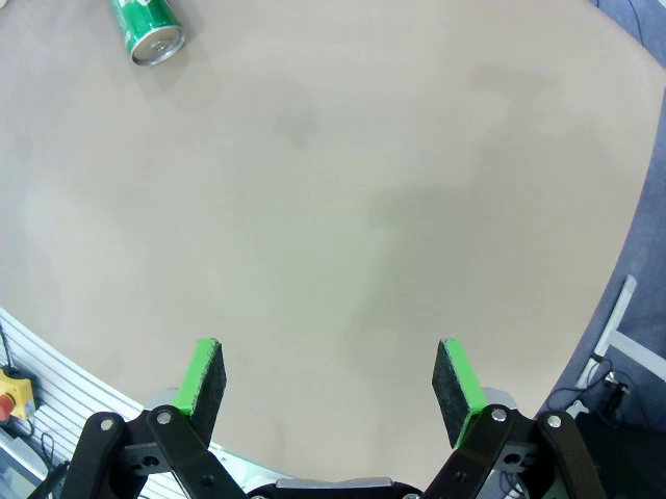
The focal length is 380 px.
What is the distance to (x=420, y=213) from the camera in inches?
12.68

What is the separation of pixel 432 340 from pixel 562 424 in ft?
0.862

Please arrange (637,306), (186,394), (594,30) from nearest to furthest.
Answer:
(186,394) → (594,30) → (637,306)

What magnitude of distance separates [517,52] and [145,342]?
46.6 centimetres

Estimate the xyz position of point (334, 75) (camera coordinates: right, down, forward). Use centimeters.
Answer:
(0.0, -15.6, 30.4)

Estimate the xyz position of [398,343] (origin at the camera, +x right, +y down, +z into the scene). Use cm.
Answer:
(5.9, 8.1, 34.2)

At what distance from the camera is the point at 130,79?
30.6 cm

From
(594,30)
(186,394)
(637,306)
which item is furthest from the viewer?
(637,306)

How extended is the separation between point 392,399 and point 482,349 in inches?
3.95

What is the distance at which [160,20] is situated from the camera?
25.6 cm

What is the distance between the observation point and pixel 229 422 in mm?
361

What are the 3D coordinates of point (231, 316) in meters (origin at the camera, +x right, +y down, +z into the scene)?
(-0.095, 0.056, 0.341)

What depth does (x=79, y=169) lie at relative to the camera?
32.1 centimetres

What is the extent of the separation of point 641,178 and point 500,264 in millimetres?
204

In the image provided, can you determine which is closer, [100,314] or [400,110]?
[400,110]

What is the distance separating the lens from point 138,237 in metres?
0.331

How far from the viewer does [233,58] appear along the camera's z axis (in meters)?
0.302

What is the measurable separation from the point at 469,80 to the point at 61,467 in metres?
0.845

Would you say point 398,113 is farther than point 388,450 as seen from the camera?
No

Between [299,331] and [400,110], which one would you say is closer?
[400,110]

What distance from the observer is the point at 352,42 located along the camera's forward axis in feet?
0.978

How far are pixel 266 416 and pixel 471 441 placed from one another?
12.52 inches

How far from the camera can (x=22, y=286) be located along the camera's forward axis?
34.5cm
